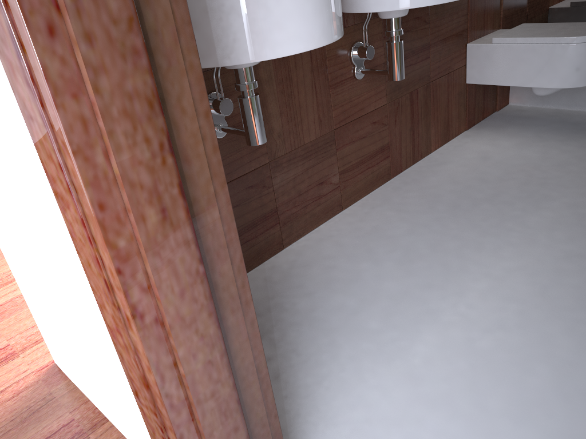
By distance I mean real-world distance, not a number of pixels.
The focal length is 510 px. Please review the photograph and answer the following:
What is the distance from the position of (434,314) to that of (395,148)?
2.98 ft

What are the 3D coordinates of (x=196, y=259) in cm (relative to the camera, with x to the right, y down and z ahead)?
(-11, 4, 56)

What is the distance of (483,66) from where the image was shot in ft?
7.39

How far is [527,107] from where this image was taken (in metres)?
2.64

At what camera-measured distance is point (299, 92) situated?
62.6 inches

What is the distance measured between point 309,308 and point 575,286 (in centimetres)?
71

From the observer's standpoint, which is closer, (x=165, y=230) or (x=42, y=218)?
(x=165, y=230)

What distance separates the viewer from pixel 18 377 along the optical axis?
52.1 inches

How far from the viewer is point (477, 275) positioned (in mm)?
1438

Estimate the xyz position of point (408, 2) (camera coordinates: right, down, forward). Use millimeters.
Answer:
(306, -577, 1347)

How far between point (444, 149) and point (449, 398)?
4.75 ft

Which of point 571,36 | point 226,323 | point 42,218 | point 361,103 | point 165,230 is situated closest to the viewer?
point 165,230

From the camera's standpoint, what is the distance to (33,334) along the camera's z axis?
1480 millimetres

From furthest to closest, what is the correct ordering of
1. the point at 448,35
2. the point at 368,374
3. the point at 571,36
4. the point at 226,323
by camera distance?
the point at 448,35, the point at 571,36, the point at 368,374, the point at 226,323

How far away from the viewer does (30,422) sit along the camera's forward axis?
1.18 m

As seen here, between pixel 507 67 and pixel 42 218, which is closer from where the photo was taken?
pixel 42 218

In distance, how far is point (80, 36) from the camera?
418mm

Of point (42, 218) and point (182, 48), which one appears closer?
point (182, 48)

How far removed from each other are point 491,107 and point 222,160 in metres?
1.72

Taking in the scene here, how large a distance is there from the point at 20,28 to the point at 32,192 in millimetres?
430

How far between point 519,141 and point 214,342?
2.04m

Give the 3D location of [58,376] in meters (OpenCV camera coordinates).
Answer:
(-0.60, 0.40, 1.30)

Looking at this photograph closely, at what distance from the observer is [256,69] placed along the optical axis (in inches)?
56.9
